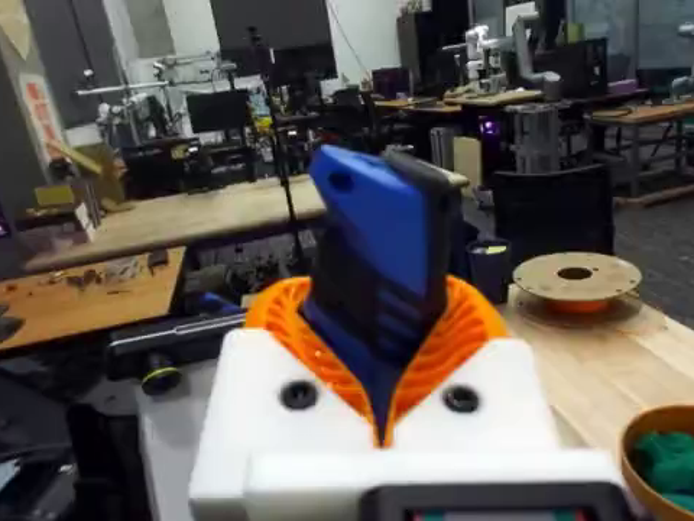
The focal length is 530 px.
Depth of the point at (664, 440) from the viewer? About 0.46 meters.
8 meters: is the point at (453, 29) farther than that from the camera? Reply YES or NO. NO.
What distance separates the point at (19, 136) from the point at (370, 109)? About 3.01 meters.
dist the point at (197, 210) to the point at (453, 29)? About 4.04 meters.
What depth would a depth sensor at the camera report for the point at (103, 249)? About 2.27 meters.
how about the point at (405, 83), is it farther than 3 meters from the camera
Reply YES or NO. YES.
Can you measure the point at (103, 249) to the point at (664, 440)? About 2.24 meters.
